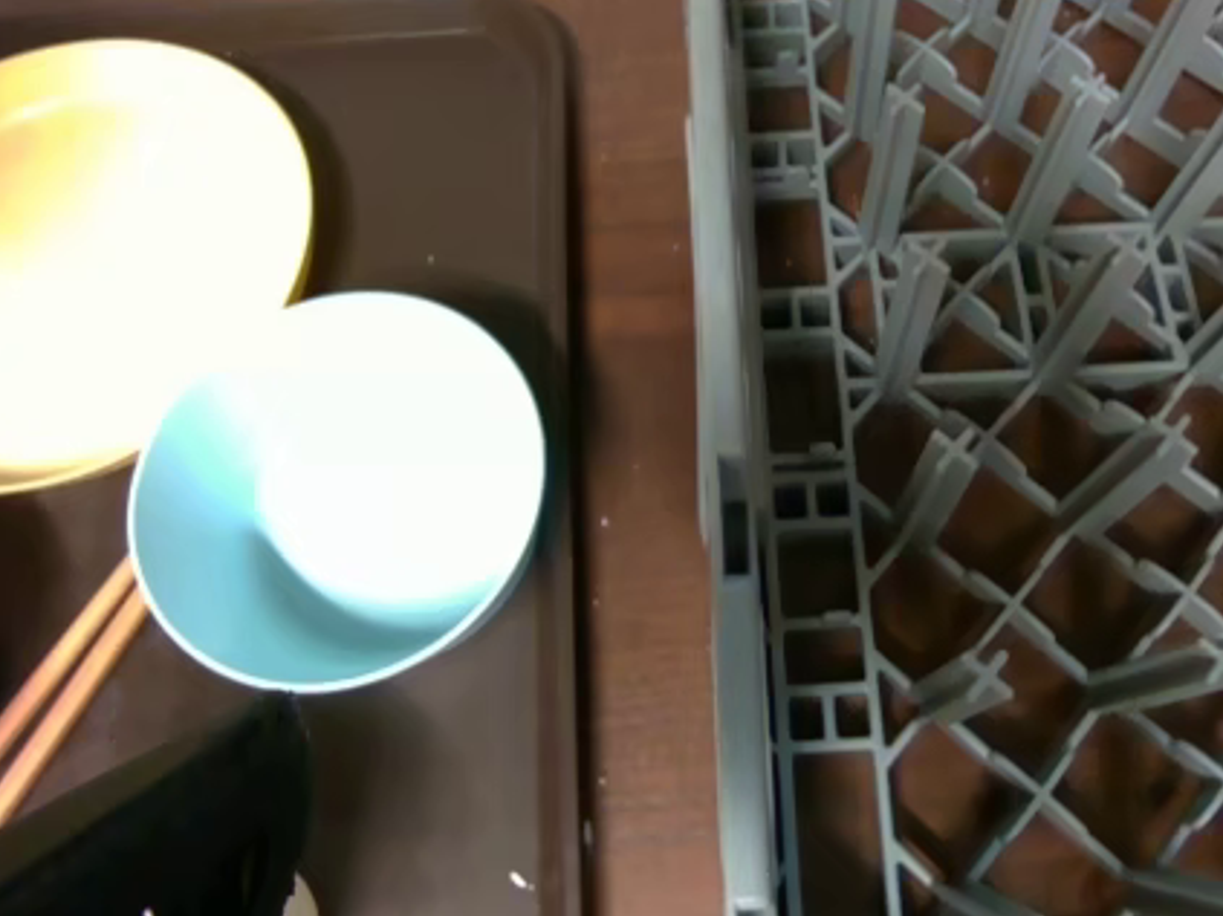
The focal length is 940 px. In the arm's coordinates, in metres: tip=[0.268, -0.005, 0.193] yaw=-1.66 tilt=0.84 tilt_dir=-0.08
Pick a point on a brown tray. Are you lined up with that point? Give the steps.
Brown tray: at (412, 73)
Going straight down, the gripper lands at: (763, 802)
Error right in the picture ≈ -0.144 m
Error up in the picture ≈ 0.275 m
Picture right, in the arm's axes = (cos(yaw), sin(yaw)) = (cos(-1.66), sin(-1.66)) = (-0.089, -0.996)
Picture up, in the arm's axes = (-sin(yaw), cos(yaw)) = (0.996, -0.089)
Move = error right · picture right + error up · picture up = -0.144 · (-0.089, -0.996) + 0.275 · (0.996, -0.089) = (0.287, 0.119) m
Goal = tip + move = (0.268, -0.005) + (0.287, 0.119) = (0.555, 0.114) m
Length of the move = √(0.287² + 0.119²) = 0.311 m
Lined up (within 0.02 m)? 0.311 ≥ 0.02, so no
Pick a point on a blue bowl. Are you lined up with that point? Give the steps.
Blue bowl: at (342, 460)
Going straight down, the gripper lands at: (763, 802)
Error right in the picture ≈ -0.139 m
Error up in the picture ≈ 0.105 m
Picture right, in the arm's axes = (cos(yaw), sin(yaw)) = (cos(-1.66), sin(-1.66)) = (-0.089, -0.996)
Picture up, in the arm's axes = (-sin(yaw), cos(yaw)) = (0.996, -0.089)
Move = error right · picture right + error up · picture up = -0.139 · (-0.089, -0.996) + 0.105 · (0.996, -0.089) = (0.117, 0.129) m
Goal = tip + move = (0.268, -0.005) + (0.117, 0.129) = (0.385, 0.124) m
Length of the move = √(0.117² + 0.129²) = 0.174 m
Lined up (within 0.02 m)? 0.174 ≥ 0.02, so no
